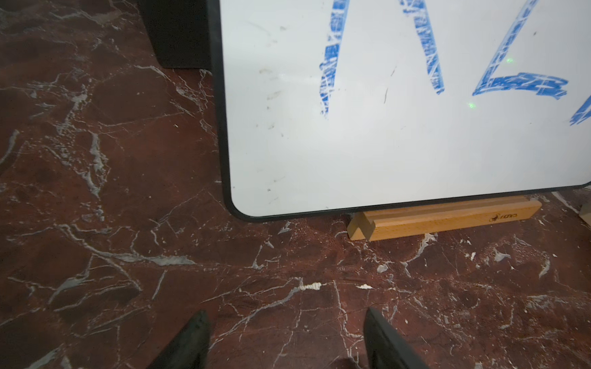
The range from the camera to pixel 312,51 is 11.4 centimeters.
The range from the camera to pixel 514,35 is 13.9 centimeters.
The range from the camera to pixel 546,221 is 31.7 centimeters.
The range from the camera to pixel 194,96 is 26.9 centimeters.
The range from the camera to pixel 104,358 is 15.4 centimeters.
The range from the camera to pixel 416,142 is 16.8 centimeters.
